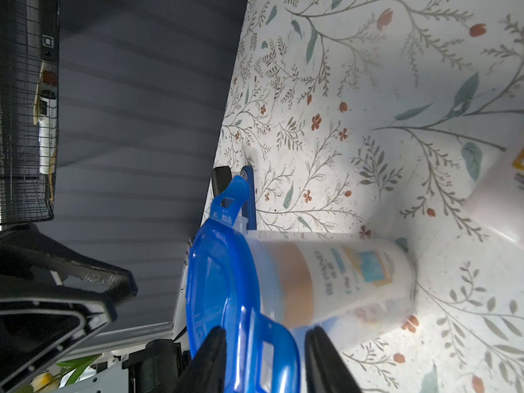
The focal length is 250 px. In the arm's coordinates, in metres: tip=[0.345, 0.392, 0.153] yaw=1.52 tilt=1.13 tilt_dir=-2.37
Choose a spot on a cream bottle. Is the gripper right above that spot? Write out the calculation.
Cream bottle: pixel (294, 280)
Where the gripper would land: (270, 341)
Offset right in the picture: about -0.016 m (measured parallel to the ground, though from here the point appears right of the landing spot)
Offset up in the picture: about 0.017 m
Picture right, in the arm's axes = (cos(yaw), sin(yaw)) = (cos(1.52), sin(1.52)) = (0.051, 0.999)
Picture up, in the arm's axes = (-sin(yaw), cos(yaw)) = (-0.999, 0.051)
Move = offset right * picture right + offset up * picture up = -0.016 * (0.051, 0.999) + 0.017 * (-0.999, 0.051) = (-0.018, -0.015) m
Goal = tip + move = (0.345, 0.392) + (-0.018, -0.015) = (0.327, 0.377) m
Distance to move = sqrt((-0.018)^2 + (-0.015)^2) = 0.023 m
Lined up (within 0.02 m)? 0.023 >= 0.02, so no
